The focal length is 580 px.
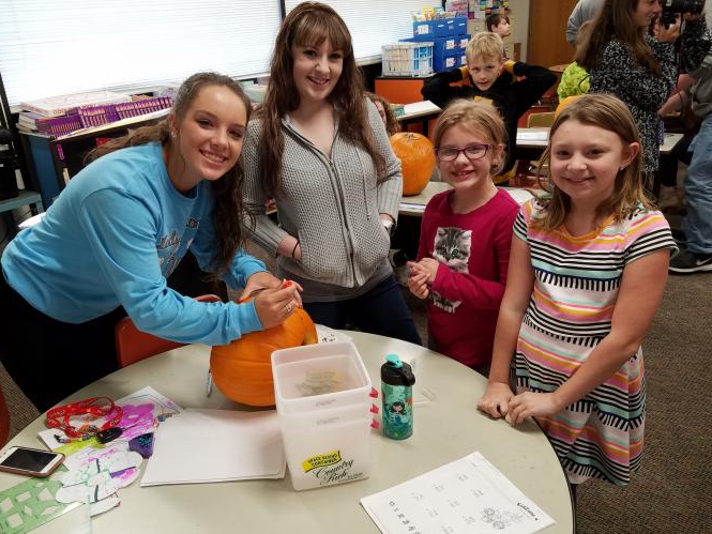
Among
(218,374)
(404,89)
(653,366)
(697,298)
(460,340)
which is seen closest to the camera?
(218,374)

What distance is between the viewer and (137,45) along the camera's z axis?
13.8 feet

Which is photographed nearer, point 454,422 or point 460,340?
point 454,422

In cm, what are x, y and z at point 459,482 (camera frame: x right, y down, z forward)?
(19, 39, 105)

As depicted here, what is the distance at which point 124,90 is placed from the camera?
415cm

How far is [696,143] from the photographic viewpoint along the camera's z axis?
372 centimetres

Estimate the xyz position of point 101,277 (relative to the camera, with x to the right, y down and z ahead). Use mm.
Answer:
(-614, 26, 1394)

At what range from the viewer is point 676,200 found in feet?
15.9

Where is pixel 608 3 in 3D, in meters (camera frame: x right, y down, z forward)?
(1.16, -1.21, 2.71)

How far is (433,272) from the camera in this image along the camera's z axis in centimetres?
147

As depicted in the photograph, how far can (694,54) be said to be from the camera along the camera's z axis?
10.7 ft

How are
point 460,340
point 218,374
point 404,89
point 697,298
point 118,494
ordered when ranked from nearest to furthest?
point 118,494
point 218,374
point 460,340
point 697,298
point 404,89

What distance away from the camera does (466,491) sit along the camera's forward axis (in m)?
1.03

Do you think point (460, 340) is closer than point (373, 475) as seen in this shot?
No

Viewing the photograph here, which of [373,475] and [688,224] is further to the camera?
[688,224]

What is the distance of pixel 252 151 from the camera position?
167 cm

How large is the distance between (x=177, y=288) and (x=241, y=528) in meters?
1.81

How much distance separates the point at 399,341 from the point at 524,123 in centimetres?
418

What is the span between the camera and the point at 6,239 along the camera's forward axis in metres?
3.75

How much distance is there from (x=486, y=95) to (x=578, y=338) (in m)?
2.37

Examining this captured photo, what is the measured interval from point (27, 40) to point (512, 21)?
611cm

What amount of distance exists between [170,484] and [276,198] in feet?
2.98

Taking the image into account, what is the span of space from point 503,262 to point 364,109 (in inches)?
25.5
